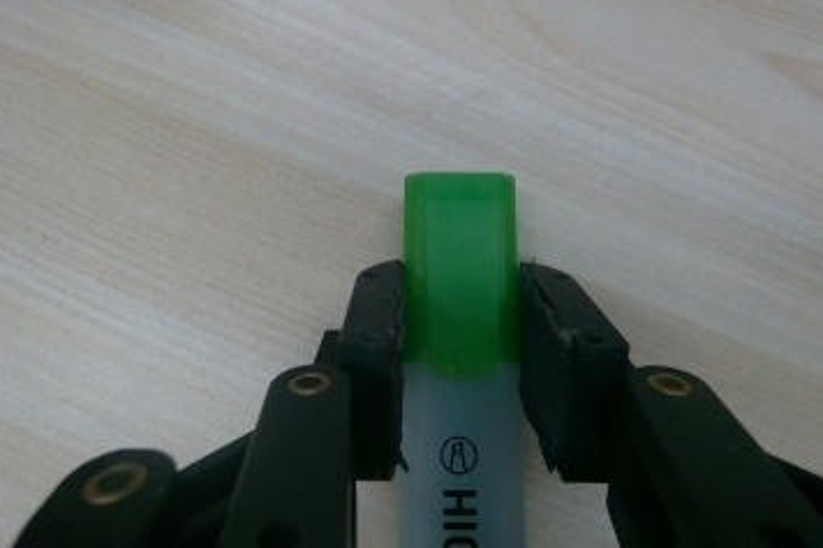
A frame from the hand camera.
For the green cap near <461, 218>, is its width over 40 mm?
No.
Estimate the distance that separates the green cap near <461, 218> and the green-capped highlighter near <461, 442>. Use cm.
Approximately 3.9 cm.
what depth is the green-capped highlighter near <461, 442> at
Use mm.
Approximately 85 mm.
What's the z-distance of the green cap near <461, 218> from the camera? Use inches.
Approximately 3.5 in.
